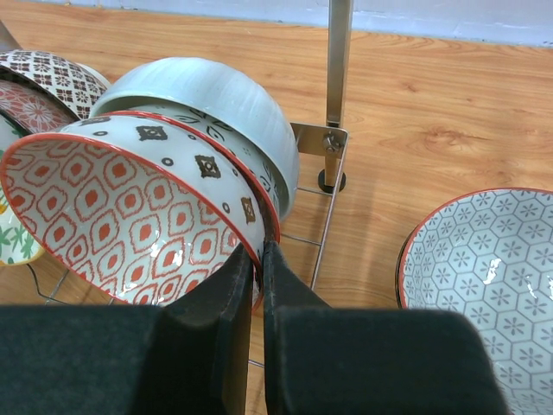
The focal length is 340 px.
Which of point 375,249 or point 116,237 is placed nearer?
point 116,237

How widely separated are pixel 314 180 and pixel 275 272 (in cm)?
19.7

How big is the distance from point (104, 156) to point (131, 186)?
20mm

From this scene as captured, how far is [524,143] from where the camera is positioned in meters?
0.295

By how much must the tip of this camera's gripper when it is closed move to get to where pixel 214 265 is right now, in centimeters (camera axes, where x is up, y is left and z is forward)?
(-1.1, 2.4, 2.1)

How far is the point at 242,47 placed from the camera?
40.4 centimetres

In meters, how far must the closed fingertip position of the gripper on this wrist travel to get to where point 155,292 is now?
0.064

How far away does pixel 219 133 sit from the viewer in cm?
14.2

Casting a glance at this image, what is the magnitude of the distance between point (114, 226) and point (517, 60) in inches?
16.35

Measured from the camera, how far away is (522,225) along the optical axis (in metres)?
0.198

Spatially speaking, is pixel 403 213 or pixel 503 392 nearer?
pixel 503 392

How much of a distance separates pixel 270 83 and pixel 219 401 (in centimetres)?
34.6

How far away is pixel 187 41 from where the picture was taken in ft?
1.385

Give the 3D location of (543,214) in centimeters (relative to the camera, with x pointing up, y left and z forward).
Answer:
(-0.5, -15.2, 18.7)

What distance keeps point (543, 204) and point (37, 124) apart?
0.917 feet

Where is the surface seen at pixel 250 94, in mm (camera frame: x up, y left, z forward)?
(52, 11, 156)

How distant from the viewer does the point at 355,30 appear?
403 millimetres

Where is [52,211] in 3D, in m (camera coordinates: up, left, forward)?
(-0.003, 0.105, 0.158)

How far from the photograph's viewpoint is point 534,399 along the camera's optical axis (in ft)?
0.530

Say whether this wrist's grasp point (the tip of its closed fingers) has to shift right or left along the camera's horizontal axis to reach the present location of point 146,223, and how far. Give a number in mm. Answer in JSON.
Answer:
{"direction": "left", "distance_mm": 61}

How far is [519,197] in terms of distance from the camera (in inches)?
7.42

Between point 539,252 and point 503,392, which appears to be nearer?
point 503,392

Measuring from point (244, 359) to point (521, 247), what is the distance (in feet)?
0.636

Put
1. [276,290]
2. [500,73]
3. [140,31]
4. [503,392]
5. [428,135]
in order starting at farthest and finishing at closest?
1. [140,31]
2. [500,73]
3. [428,135]
4. [503,392]
5. [276,290]

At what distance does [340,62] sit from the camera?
0.184m

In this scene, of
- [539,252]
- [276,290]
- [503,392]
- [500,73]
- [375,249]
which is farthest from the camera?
[500,73]

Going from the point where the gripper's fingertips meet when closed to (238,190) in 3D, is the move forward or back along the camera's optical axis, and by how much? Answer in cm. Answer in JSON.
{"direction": "back", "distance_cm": 2.6}
